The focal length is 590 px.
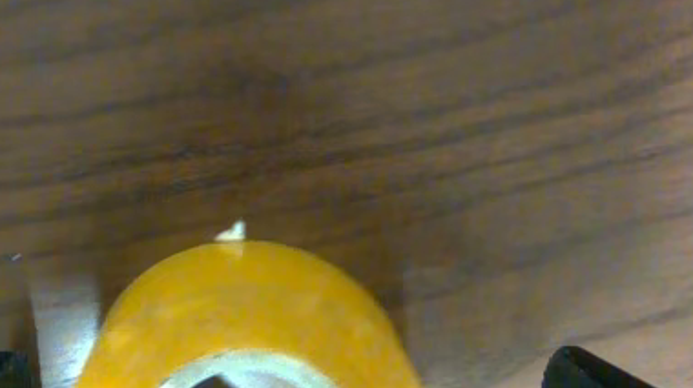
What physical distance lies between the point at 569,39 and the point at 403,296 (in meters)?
0.05

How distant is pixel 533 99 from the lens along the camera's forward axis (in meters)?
0.10

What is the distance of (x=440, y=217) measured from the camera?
10.2cm

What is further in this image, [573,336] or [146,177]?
[573,336]

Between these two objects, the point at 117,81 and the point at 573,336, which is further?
the point at 573,336

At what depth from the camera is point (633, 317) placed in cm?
11.4

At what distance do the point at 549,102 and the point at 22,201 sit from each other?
8.7 cm

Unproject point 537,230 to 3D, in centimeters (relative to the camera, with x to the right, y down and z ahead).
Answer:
(3.2, 0.6, 10.6)

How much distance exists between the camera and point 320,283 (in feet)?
0.29

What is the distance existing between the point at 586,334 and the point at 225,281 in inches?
2.68

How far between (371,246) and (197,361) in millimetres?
35

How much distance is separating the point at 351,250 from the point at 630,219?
0.05 m

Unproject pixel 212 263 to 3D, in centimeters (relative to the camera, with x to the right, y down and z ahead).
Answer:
(-2.0, 1.0, 8.8)

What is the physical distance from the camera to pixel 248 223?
0.313 feet

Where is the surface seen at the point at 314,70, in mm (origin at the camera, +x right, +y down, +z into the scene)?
(-5, -19, 92)

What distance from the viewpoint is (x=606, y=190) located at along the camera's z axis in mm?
107

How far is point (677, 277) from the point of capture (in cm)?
11.4

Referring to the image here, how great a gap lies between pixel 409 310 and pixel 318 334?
2.7 centimetres

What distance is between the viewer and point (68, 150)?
0.09m

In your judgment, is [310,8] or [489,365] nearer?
[310,8]

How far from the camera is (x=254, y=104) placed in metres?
0.09
